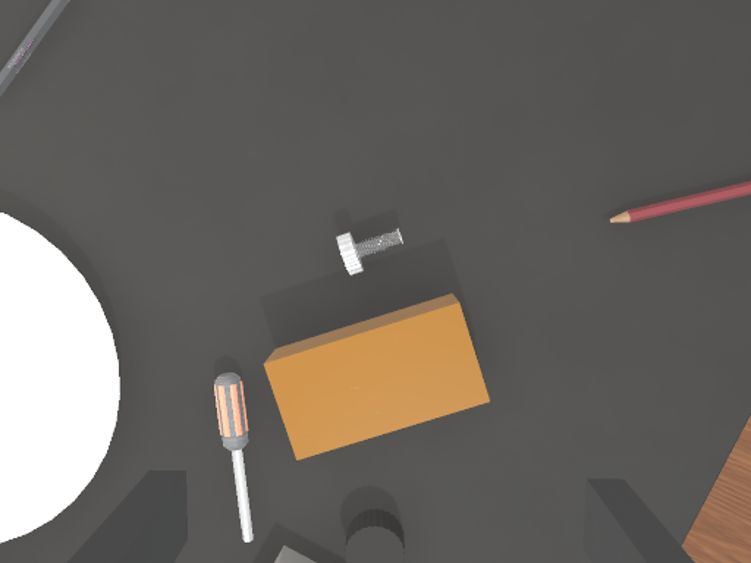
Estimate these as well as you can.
For the fingers to line up with the pencil at [31, 43], the hand should shift 206 millimetres to the left.
The off-center distance of the screwdriver from the gripper centerline is 91 millimetres to the left.
To be level with the spot at [399, 418], the gripper must still advance 249 millimetres.
In the gripper's forward direction, the gap from the tips to the screwdriver measures 273 millimetres.
Relative to where the gripper currently aims, the bolt lies 13 millimetres to the left and 25 millimetres up.
Viewed through the wrist-mounted camera, the pencil at [31, 43] is displaced vertically from the gripper's boresight by 142 millimetres up.
